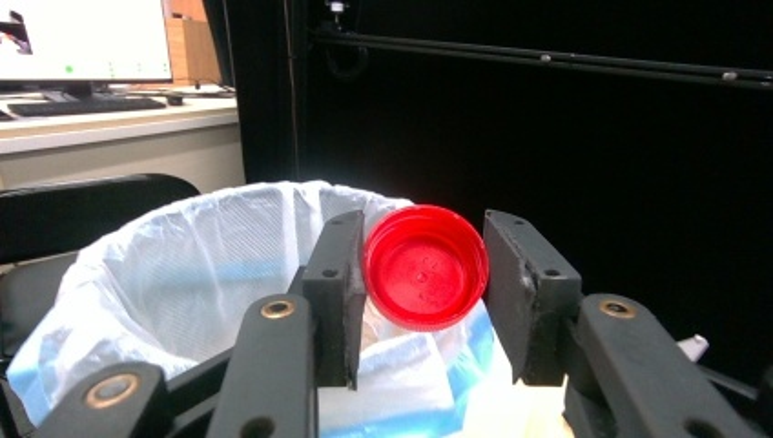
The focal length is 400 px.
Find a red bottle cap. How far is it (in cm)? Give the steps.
Pixel: (423, 267)
Endpoints: (426, 205), (426, 331)
Size in the image = 331 - 205 = 126 px
True size ≈ 3.0 cm
Depth = focal length × true size / size in the image = 400 × 3.0 / 126 = 9.5 cm
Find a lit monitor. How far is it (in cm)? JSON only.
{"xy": [86, 42], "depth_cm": 141.8}
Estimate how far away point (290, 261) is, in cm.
37.7
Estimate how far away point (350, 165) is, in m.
1.606
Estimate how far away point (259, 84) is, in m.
1.464
